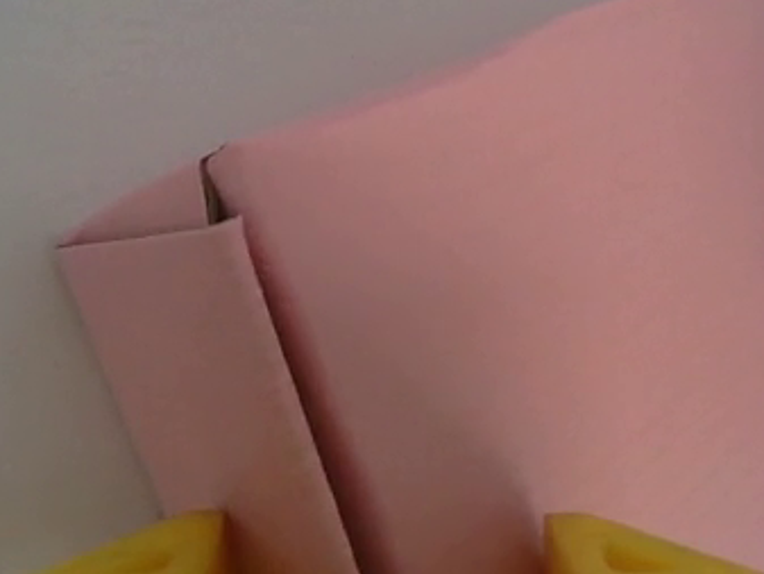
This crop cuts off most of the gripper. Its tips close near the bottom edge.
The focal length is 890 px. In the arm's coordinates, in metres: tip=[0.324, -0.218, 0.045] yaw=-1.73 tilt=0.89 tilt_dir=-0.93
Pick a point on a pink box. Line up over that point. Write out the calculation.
Pink box: at (644, 273)
Where the gripper would land: (400, 559)
Offset right in the picture: about 0.026 m
Offset up in the picture: about 0.031 m
Picture right, in the arm's axes = (cos(yaw), sin(yaw)) = (cos(-1.73), sin(-1.73)) = (-0.159, -0.987)
Picture up, in the arm's axes = (-sin(yaw), cos(yaw)) = (0.987, -0.159)
Move = offset right * picture right + offset up * picture up = 0.026 * (-0.159, -0.987) + 0.031 * (0.987, -0.159) = (0.026, -0.031) m
Goal = tip + move = (0.324, -0.218) + (0.026, -0.031) = (0.350, -0.249) m
Distance to move = sqrt(0.026^2 + (-0.031)^2) = 0.040 m
Lined up before the move (within 0.02 m)? 0.040 >= 0.02, so no
